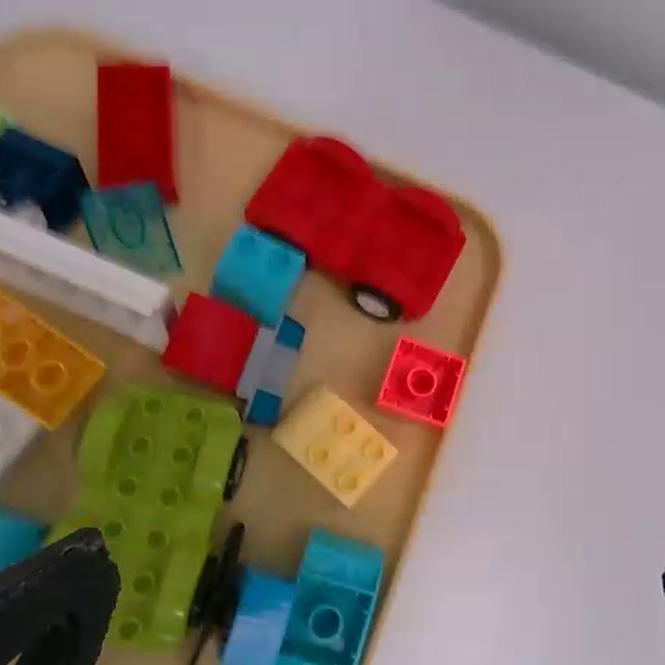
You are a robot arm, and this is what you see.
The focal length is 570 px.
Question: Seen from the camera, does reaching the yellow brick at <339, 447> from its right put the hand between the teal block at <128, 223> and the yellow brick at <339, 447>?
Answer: no

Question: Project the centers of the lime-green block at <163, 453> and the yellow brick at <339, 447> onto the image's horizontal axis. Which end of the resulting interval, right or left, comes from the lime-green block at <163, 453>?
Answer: left

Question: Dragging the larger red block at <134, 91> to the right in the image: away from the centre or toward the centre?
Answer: toward the centre

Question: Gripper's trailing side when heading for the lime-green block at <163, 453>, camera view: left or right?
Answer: right

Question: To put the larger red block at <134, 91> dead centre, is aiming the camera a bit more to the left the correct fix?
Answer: yes

